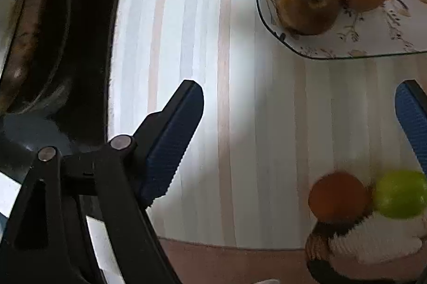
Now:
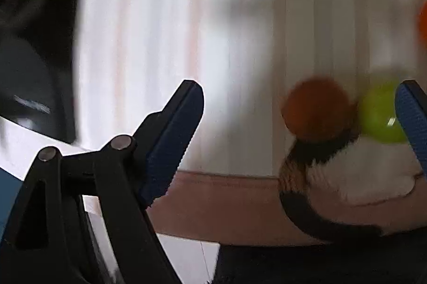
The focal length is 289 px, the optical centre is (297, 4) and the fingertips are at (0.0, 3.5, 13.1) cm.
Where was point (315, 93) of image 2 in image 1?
[335, 184]
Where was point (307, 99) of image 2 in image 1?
[328, 190]
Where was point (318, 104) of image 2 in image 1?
[339, 193]
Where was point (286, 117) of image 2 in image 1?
[311, 205]
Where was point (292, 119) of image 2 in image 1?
[316, 207]
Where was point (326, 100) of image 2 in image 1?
[345, 190]
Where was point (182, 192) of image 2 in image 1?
[219, 262]
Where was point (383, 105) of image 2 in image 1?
[394, 193]
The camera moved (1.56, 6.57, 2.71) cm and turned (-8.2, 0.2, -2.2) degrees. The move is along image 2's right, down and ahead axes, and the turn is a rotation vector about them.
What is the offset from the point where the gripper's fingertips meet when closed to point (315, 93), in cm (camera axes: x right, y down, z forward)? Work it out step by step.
Match in image 1: (335, 184)
Lens distortion: too large to triangulate
Estimated depth ≈ 21.4 cm
Right of the camera ≈ 1.4 cm
Down from the camera ≈ 6.8 cm
From the fingertips = (right, down, depth) − fingertips = (1.4, 6.8, 21.4) − (0.0, 3.5, 13.1) = (1.4, 3.3, 8.3) cm
Between the fingers? no
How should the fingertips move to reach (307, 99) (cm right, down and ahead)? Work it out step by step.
Match in image 1: (328, 190)
Lens distortion: too large to triangulate
Estimated depth ≈ 21.0 cm
Right of the camera ≈ 0.7 cm
Down from the camera ≈ 7.2 cm
From the fingertips = (right, down, depth) − fingertips = (0.7, 7.2, 21.0) − (0.0, 3.5, 13.1) = (0.7, 3.7, 7.9) cm
Between the fingers? no
